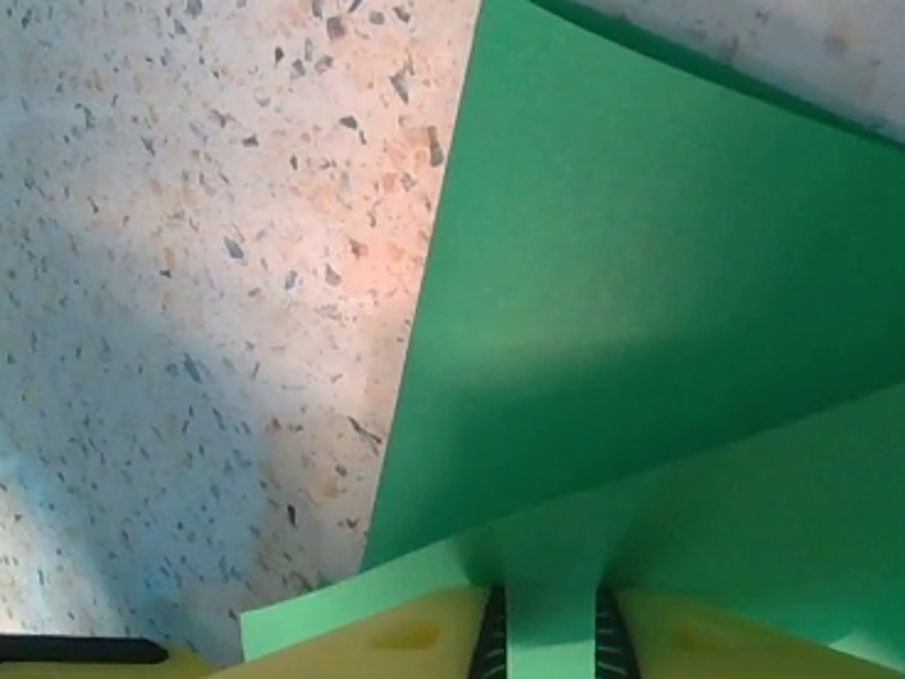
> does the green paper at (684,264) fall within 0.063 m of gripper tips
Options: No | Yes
Yes
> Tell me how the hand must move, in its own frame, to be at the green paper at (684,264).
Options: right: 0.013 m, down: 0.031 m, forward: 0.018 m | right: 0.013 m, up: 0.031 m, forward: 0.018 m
right: 0.013 m, up: 0.031 m, forward: 0.018 m
